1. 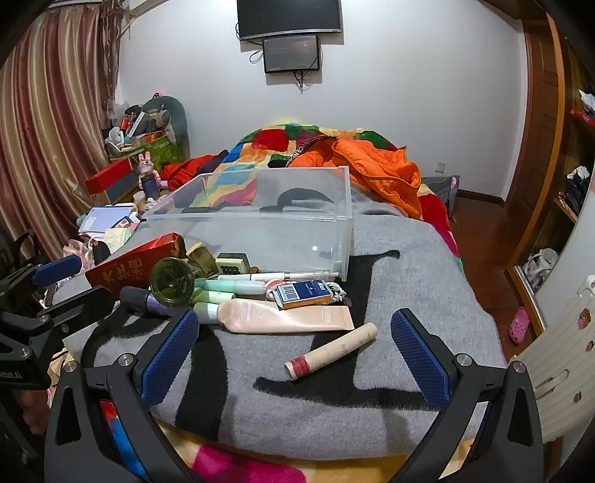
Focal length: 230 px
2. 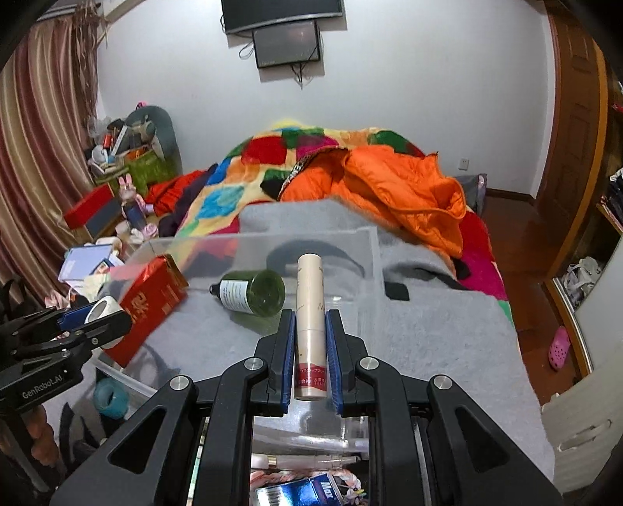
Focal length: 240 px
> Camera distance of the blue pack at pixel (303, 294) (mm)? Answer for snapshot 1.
The range from the camera to the blue pack at pixel (303, 294) is 209 mm.
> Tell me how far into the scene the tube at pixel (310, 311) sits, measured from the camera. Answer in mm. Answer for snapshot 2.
From the look of it, the tube at pixel (310, 311) is 115 mm from the camera.
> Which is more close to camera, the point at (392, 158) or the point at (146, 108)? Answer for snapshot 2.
Between the point at (392, 158) and the point at (146, 108), the one more in the foreground is the point at (392, 158).
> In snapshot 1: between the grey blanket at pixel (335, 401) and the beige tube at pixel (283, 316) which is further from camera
As for the grey blanket at pixel (335, 401) and the beige tube at pixel (283, 316), the farther away is the beige tube.
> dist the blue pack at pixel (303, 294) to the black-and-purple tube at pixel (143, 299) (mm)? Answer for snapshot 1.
Between the blue pack at pixel (303, 294) and the black-and-purple tube at pixel (143, 299), the distance is 166 mm.
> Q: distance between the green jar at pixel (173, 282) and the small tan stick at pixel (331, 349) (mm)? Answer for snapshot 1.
Taking depth into account, the green jar at pixel (173, 282) and the small tan stick at pixel (331, 349) are 136 mm apart.
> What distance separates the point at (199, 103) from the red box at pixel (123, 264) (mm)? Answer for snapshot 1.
Measured point to point, the point at (199, 103) and the red box at pixel (123, 264) are 1912 mm apart.
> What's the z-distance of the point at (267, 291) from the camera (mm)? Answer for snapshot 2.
The depth of the point at (267, 291) is 205 mm.
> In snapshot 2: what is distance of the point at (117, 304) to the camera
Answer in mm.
Looking through the camera, the point at (117, 304) is about 145 mm away.
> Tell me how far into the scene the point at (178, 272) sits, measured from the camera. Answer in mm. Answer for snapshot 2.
The point at (178, 272) is at a depth of 257 mm.
